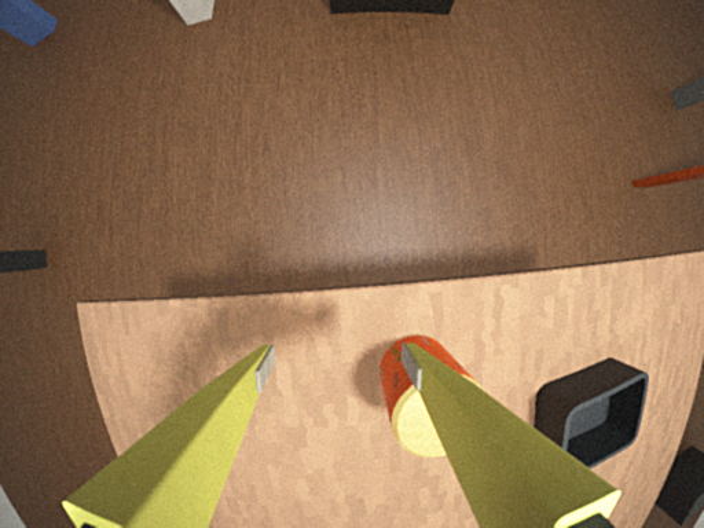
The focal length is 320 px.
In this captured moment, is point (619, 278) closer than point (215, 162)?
Yes

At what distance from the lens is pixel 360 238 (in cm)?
121.9

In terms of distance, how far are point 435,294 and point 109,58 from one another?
2052mm

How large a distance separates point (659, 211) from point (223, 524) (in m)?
2.259

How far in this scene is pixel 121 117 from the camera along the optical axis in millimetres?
1181

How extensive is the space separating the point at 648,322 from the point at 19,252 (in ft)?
7.396

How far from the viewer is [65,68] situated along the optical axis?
1.151 metres

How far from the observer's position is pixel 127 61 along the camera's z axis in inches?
45.77

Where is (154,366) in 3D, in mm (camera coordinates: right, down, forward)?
(-233, 121, 314)

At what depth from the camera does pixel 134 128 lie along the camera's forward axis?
1.185 metres

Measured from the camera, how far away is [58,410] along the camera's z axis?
1259mm

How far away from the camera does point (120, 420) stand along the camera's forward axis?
31.8cm

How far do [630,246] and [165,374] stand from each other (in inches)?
75.72

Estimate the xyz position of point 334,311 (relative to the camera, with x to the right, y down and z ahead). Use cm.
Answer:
(-1.7, 4.7, 31.2)

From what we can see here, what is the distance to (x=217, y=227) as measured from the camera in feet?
3.979

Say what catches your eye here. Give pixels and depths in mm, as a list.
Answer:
- bin (597, 421): 319 mm
- can (407, 399): 205 mm
